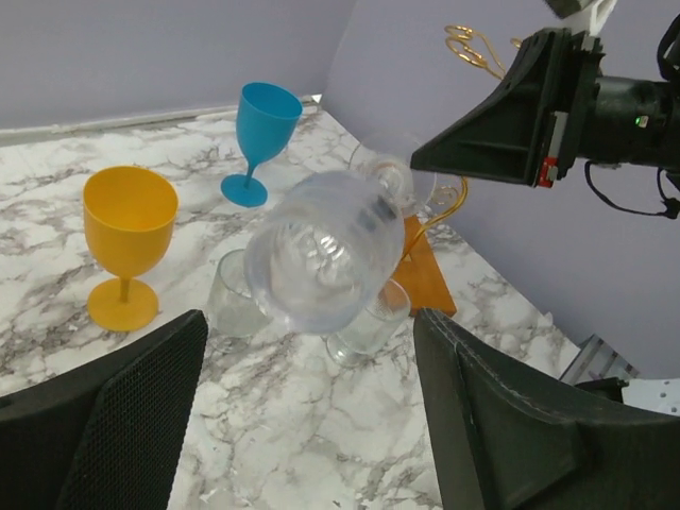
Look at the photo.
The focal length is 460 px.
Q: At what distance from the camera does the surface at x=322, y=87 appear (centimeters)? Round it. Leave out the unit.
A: 105
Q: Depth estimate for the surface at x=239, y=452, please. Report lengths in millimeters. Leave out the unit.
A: 459
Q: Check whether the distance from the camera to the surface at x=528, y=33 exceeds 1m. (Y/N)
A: N
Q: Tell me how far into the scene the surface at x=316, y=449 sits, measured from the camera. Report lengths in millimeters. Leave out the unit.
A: 490
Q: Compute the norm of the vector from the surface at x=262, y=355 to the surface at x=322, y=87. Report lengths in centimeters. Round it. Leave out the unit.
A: 71
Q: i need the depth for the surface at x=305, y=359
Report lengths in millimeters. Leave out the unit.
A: 561
